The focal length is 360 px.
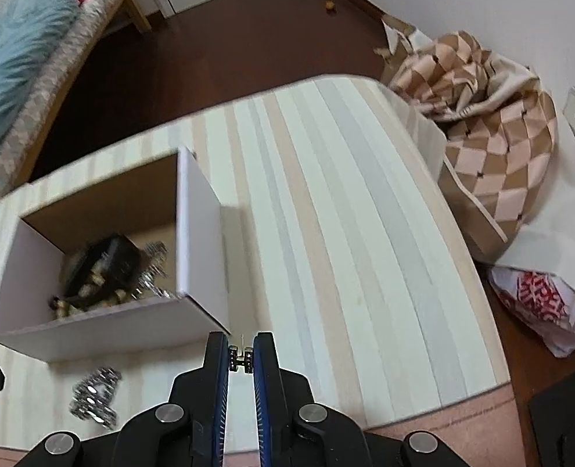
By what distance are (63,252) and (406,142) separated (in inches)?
13.49

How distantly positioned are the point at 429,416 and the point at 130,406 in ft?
0.656

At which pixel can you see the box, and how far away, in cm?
(120, 330), 20.2 cm

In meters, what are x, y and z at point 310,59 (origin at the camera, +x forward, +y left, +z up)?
(1.225, -0.101, 0.646)

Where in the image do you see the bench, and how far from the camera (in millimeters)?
(347, 263), 246 millimeters

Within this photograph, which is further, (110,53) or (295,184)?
(110,53)

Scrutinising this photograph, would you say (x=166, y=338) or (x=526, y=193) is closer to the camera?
(x=166, y=338)

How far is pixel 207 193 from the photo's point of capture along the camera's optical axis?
26.7cm

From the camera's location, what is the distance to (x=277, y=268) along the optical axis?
10.06 inches

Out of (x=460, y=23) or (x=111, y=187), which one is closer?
(x=111, y=187)

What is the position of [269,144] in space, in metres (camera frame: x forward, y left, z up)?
(0.329, 0.016, 0.083)

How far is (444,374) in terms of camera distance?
0.190m

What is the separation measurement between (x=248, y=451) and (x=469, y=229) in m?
0.534

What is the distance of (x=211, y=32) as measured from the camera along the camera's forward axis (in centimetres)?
159.7

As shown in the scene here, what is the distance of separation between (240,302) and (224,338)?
0.137m

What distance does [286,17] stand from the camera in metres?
1.497

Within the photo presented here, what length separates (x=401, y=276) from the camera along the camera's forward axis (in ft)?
0.763

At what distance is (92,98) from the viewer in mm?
1529

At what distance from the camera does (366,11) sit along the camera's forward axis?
1.353m

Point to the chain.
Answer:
(94, 394)
